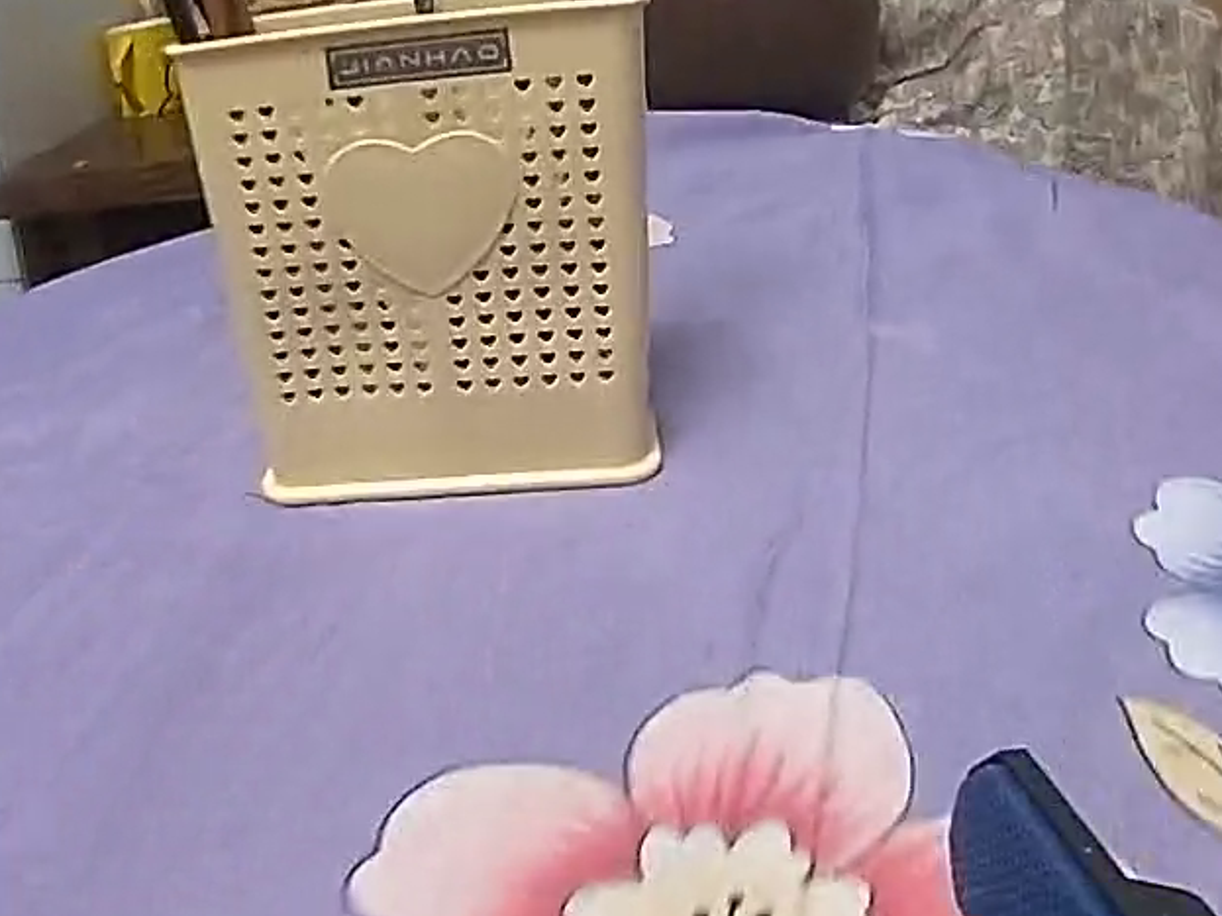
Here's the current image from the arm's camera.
Is a finger opening of 60mm too small for the cream perforated utensil holder seen at x=426, y=204?
[A] Yes [B] No
=> [A] Yes
hey, quick one: which side does the cream perforated utensil holder seen at x=426, y=204 need to scoot toward to be centred horizontally in the picture?
[A] left [B] right
=> [B] right
